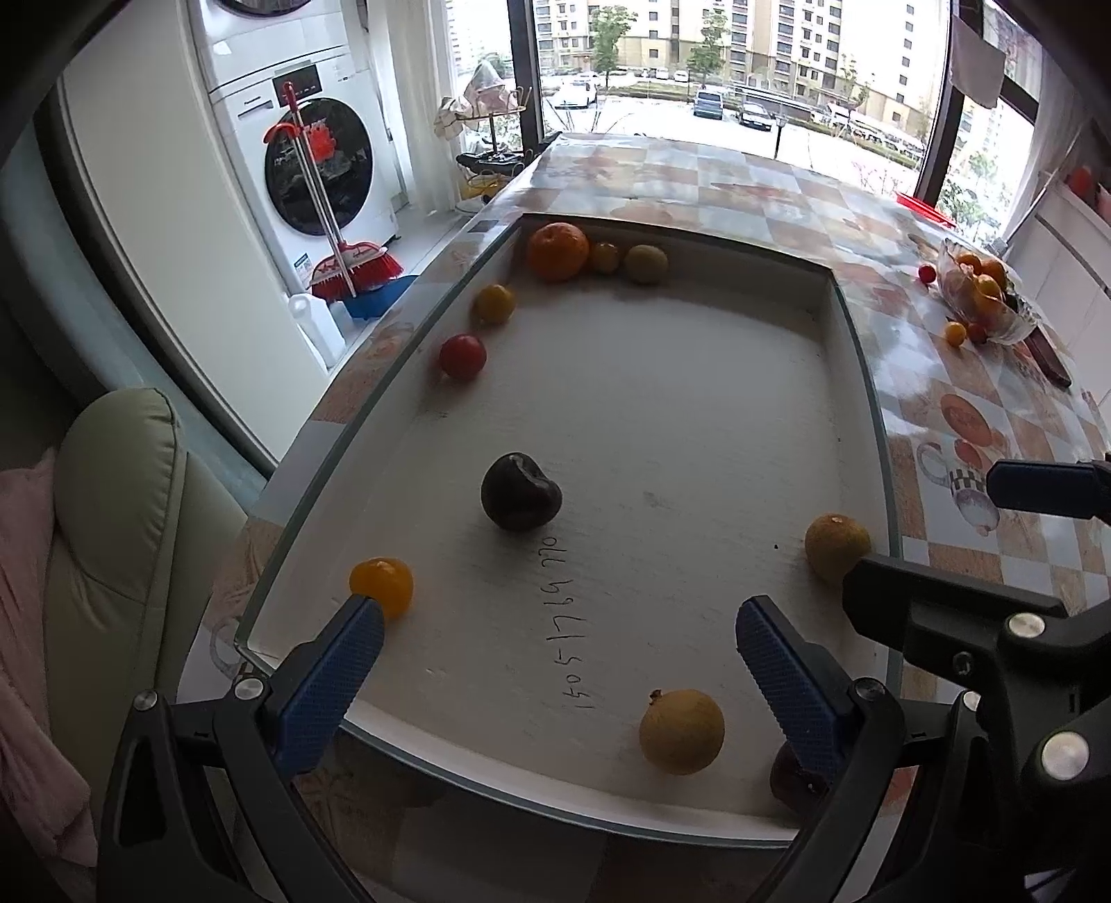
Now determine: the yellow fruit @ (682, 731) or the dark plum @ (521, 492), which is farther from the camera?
Looks like the dark plum.
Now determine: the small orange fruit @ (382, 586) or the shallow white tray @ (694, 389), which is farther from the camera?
Looks like the shallow white tray.
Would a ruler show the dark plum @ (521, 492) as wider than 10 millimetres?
Yep.
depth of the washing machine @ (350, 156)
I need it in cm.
Around 101.7 centimetres.
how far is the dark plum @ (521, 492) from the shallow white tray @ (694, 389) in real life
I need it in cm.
Just about 10.5 centimetres.
